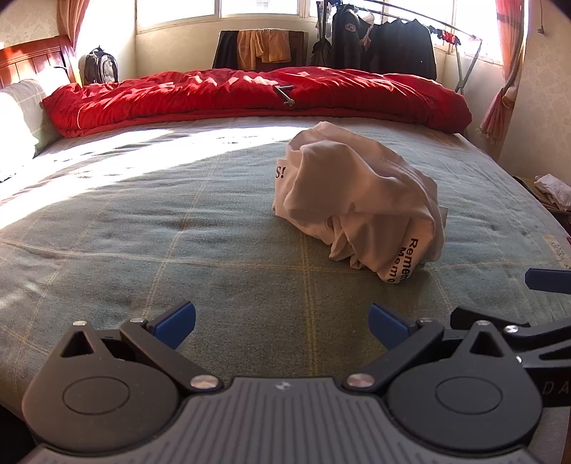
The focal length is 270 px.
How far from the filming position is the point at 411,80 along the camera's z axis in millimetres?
915

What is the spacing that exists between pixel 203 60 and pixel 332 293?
8.182ft

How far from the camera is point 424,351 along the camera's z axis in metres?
0.072

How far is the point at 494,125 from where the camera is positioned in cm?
147.4

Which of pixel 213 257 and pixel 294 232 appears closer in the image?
pixel 213 257

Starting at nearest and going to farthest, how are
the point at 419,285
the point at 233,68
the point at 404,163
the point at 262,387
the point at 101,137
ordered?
the point at 262,387 < the point at 404,163 < the point at 419,285 < the point at 101,137 < the point at 233,68

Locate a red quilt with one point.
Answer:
(249,95)

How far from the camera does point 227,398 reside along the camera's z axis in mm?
53

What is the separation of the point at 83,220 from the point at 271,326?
1.133ft

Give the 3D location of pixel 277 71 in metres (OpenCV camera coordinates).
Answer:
(-0.023, -0.750, 1.004)

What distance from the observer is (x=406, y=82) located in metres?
0.926

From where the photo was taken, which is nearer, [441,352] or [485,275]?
[441,352]

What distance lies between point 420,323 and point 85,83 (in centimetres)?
201.9

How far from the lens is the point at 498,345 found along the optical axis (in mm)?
63

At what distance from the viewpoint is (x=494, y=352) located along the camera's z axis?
64mm

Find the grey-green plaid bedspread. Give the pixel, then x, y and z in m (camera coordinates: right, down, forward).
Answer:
(160, 231), at (-0.162, -0.013, 0.327)

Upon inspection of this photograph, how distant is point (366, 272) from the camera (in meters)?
0.286

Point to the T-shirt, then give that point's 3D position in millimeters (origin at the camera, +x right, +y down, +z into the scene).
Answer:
(360, 199), at (71, -38, 235)

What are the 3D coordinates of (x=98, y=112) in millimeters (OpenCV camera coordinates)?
(-684, -479, 727)

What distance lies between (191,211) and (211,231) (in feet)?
0.193
